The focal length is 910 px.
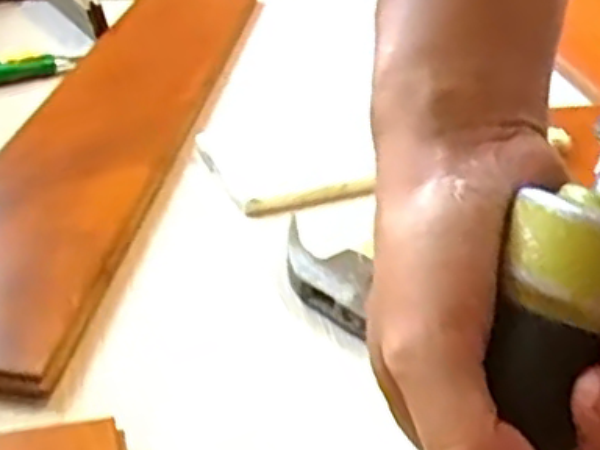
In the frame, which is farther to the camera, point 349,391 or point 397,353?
point 349,391

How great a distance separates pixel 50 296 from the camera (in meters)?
0.547

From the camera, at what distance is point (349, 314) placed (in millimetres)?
536

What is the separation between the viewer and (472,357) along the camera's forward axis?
26.9 cm

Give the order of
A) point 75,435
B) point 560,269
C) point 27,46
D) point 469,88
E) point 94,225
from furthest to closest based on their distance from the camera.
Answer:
point 27,46 → point 94,225 → point 75,435 → point 469,88 → point 560,269

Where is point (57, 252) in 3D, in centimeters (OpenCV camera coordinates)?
(-15.5, 1.7, 57.6)

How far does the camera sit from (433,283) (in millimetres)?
271

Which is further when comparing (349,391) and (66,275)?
(349,391)

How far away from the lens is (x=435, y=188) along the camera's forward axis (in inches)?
11.25

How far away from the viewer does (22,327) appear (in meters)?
0.521

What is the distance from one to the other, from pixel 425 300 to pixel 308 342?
683 millimetres

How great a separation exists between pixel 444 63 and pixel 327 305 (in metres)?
0.266

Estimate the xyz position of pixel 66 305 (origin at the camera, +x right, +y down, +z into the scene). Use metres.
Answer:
(-0.141, 0.049, 0.545)

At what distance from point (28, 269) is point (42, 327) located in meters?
0.048

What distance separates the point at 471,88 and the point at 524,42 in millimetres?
29

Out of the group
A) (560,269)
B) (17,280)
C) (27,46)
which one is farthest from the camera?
(27,46)

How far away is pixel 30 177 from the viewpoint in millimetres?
633

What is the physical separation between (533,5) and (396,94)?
6.1 centimetres

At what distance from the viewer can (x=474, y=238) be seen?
27.8 centimetres

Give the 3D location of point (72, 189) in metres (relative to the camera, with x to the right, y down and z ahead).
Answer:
(-0.160, -0.025, 0.635)

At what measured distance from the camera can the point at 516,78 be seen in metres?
0.314

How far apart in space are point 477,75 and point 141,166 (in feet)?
1.340

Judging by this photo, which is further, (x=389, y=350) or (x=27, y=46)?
(x=27, y=46)
